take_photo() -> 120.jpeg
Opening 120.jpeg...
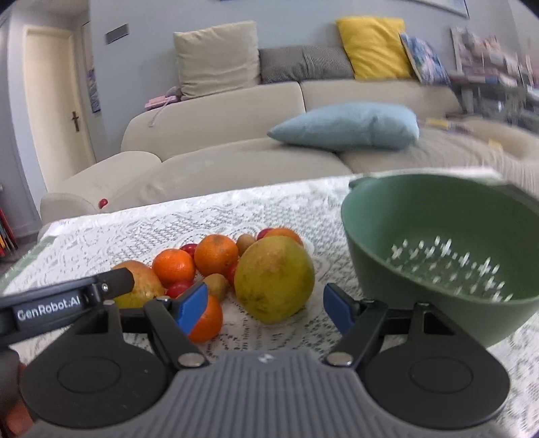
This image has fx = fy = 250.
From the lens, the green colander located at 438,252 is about 23.1 cm away.
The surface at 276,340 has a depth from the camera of 18.3 cm.
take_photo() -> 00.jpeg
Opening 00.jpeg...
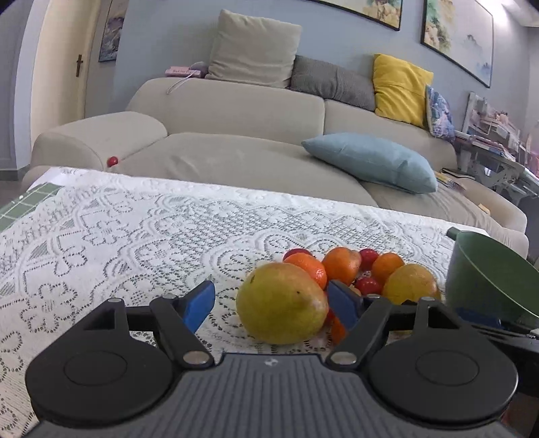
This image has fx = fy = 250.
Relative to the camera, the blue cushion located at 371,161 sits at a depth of 70.1 cm.
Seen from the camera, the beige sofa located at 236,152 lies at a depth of 70.0 cm.
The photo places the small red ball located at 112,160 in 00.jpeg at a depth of 57.1 cm.
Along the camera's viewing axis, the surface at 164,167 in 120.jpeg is 84.3 cm out.
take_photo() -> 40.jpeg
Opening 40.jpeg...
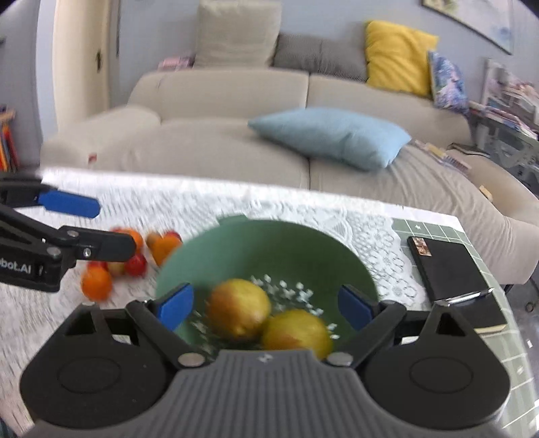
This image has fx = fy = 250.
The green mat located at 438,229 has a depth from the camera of 45.8 cm.
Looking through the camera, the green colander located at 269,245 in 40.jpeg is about 29.3 cm away.
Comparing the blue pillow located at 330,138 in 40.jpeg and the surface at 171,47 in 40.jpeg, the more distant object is the surface at 171,47 in 40.jpeg.
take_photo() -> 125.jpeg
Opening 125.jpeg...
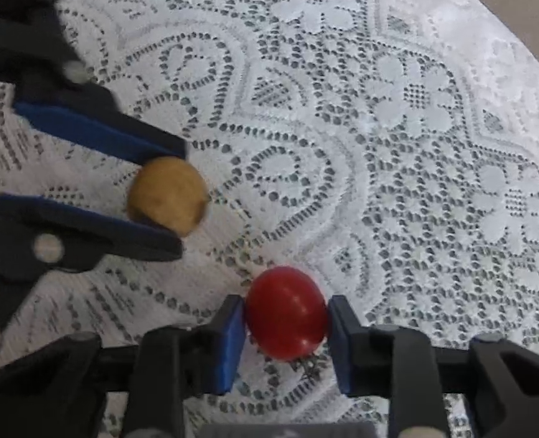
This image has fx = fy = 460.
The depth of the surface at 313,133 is 20.3 cm.
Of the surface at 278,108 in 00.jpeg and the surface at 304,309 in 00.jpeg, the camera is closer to the surface at 304,309 in 00.jpeg.
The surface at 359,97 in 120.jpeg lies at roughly 108.5 cm from the camera.
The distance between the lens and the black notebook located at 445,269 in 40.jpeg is 32.9 cm.
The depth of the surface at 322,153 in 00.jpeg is 74.9 cm.
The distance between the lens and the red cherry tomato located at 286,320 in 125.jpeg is 13.8 cm.
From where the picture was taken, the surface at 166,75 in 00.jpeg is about 107.9 cm away.
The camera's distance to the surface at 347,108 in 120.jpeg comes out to 67.3 cm.
